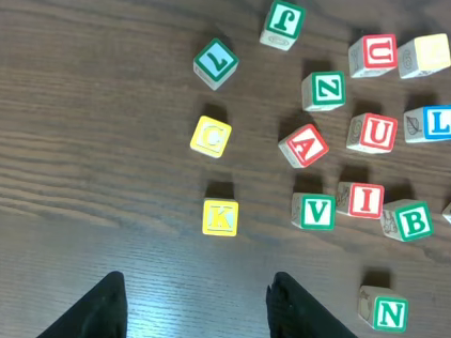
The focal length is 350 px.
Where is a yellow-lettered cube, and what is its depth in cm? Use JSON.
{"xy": [212, 131], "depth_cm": 30.8}
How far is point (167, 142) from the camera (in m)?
0.34
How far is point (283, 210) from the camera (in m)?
0.34
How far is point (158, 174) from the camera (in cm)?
33.8
